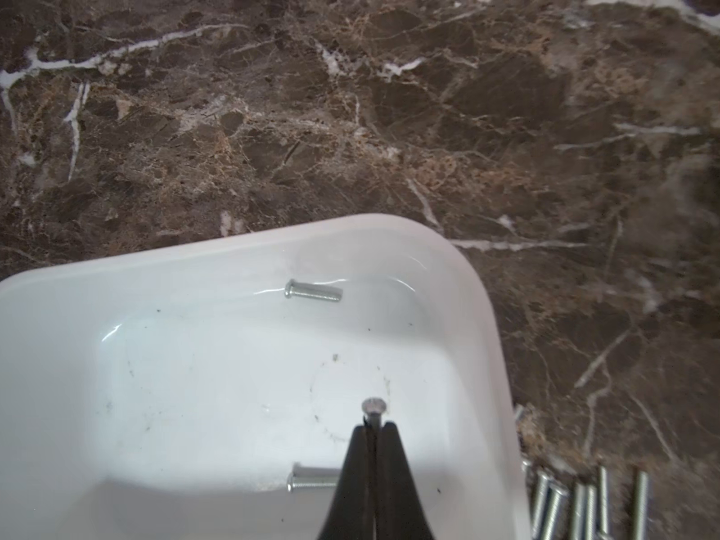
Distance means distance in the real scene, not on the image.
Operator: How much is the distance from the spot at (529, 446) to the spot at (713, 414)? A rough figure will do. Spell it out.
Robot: ten centimetres
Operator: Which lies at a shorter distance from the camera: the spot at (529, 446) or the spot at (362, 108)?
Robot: the spot at (529, 446)
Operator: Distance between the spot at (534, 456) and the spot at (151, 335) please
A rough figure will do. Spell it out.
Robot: twenty-four centimetres
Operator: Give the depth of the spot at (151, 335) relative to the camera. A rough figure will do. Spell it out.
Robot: twenty centimetres
